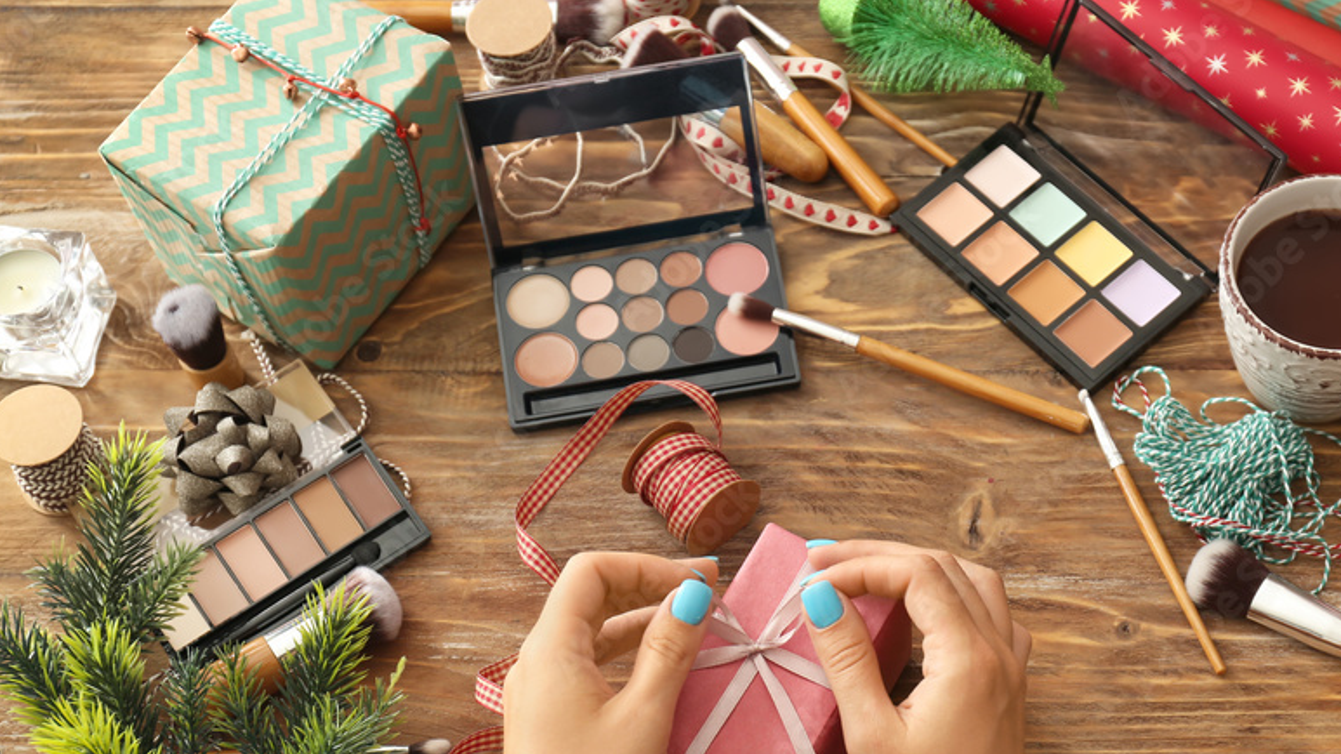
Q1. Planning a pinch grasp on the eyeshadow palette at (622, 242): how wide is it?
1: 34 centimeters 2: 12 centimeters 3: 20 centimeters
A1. 2

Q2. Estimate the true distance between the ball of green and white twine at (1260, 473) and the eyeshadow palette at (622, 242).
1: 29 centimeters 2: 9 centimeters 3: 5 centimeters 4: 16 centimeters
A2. 1

